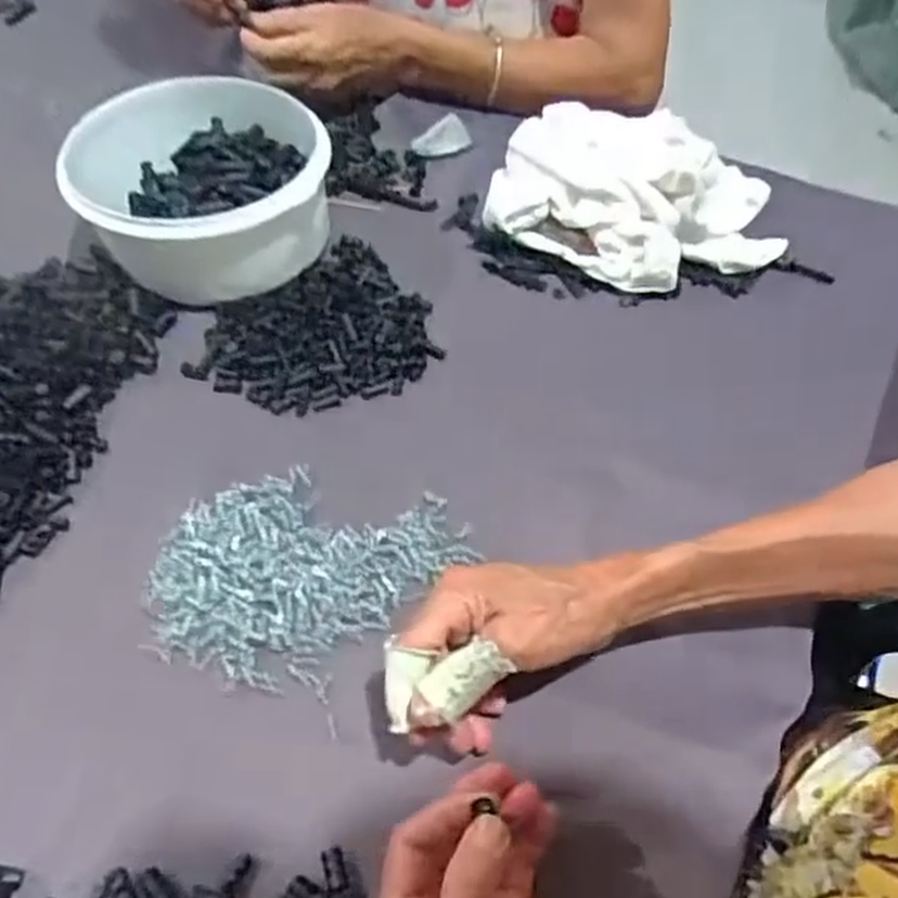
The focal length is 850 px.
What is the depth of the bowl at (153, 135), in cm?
58.3
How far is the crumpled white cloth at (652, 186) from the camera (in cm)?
61.8
